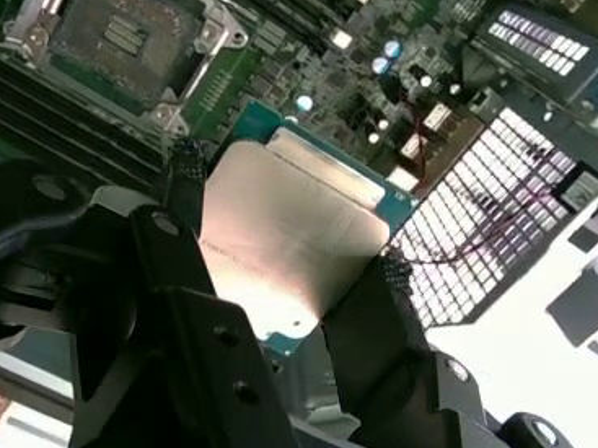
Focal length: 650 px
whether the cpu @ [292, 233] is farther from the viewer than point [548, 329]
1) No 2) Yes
1) No
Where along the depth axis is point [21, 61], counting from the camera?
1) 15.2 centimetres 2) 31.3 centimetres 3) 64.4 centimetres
2) 31.3 centimetres
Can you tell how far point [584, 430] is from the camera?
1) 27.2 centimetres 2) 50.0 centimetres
2) 50.0 centimetres
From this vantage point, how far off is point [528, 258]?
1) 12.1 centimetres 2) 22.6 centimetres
2) 22.6 centimetres
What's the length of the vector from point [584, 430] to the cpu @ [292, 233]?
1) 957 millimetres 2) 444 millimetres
2) 444 millimetres
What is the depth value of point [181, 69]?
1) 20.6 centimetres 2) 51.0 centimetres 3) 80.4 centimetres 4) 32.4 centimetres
4) 32.4 centimetres
